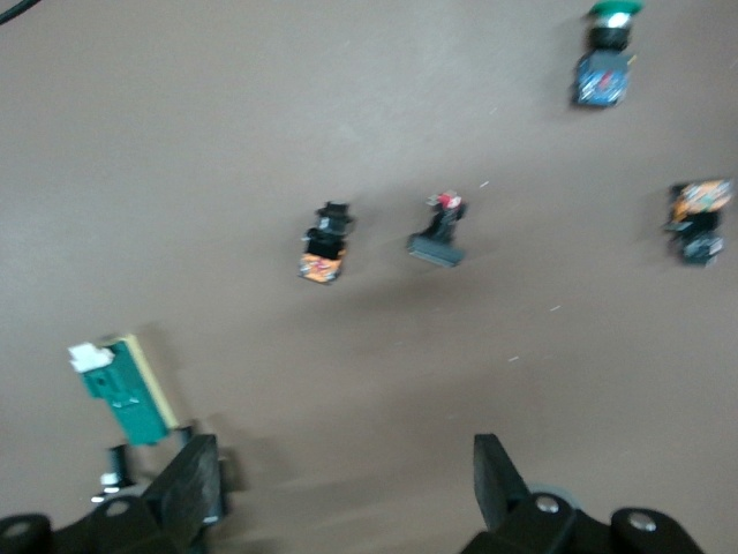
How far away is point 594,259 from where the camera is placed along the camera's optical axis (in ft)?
1.41

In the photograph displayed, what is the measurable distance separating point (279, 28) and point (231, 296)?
0.855 feet

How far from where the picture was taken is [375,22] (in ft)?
1.28

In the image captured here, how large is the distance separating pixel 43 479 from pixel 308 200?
493 millimetres

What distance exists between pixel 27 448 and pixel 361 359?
1.423 feet

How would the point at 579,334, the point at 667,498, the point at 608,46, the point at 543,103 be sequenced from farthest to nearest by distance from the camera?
the point at 667,498
the point at 579,334
the point at 543,103
the point at 608,46

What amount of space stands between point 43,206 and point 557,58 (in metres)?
0.52

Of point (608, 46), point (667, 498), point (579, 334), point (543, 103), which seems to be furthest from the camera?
point (667, 498)

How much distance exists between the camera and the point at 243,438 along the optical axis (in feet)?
1.68

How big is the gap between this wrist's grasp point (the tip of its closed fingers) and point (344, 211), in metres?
0.29

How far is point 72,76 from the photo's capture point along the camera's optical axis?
421mm

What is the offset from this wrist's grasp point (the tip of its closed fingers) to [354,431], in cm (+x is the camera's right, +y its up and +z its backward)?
(-0.9, -11.1, -33.5)

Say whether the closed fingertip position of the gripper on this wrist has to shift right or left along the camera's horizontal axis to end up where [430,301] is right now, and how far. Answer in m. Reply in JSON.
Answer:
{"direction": "right", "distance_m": 0.070}

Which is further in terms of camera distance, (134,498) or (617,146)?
(617,146)

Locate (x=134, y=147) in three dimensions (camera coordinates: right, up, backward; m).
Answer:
(-0.233, 0.129, -0.434)

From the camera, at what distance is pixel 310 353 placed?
478 millimetres

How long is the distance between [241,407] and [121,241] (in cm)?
22.0

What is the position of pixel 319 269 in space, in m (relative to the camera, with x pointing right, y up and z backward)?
(-0.050, 0.009, -0.430)

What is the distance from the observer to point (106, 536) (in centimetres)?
9.7

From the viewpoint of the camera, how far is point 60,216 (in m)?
0.46

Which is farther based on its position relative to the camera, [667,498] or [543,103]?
[667,498]

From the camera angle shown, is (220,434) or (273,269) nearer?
(273,269)

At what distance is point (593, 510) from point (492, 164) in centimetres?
40.4

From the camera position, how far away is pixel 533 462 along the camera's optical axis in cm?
49.2

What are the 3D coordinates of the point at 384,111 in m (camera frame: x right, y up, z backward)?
(0.011, 0.154, -0.408)

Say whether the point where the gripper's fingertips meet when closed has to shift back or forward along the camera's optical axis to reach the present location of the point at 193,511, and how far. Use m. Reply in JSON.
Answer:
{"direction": "back", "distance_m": 0.032}

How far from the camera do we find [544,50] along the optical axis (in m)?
0.39
